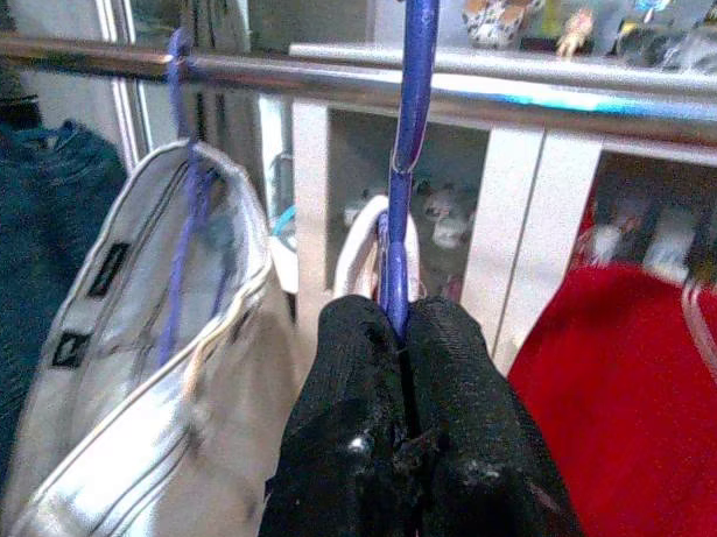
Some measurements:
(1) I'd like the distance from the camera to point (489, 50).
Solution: I'd estimate 31.6 inches.
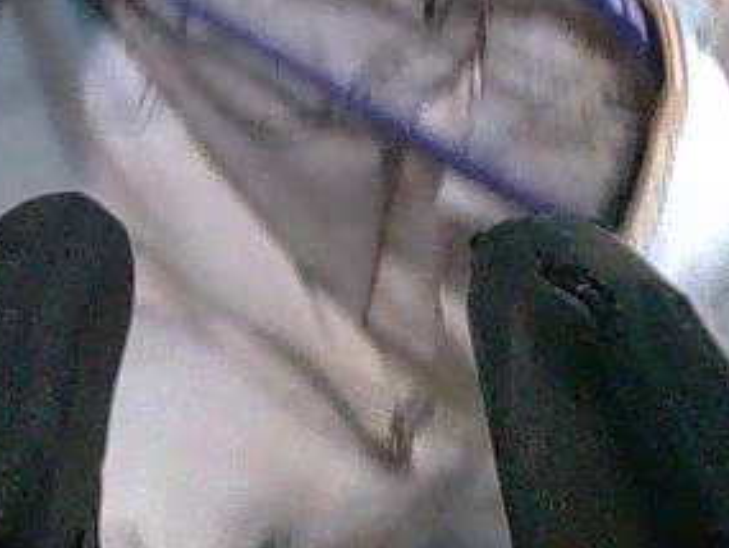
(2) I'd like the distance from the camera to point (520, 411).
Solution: I'd estimate 3.6 inches.
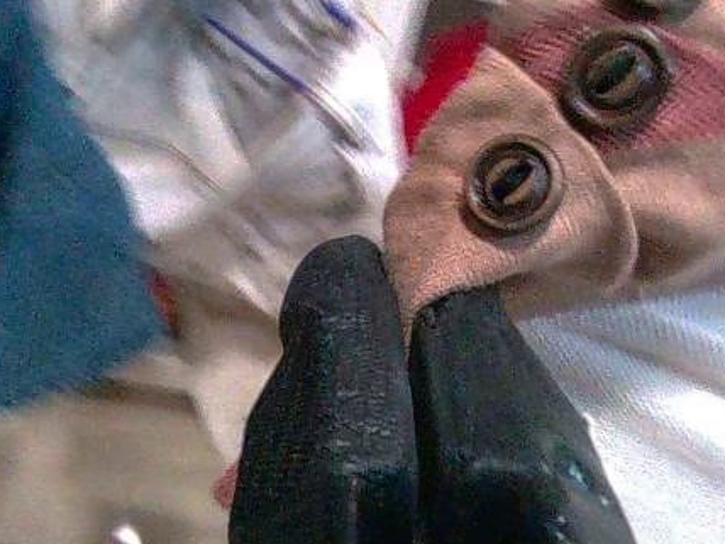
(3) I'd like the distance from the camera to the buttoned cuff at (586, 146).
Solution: I'd estimate 3.1 inches.
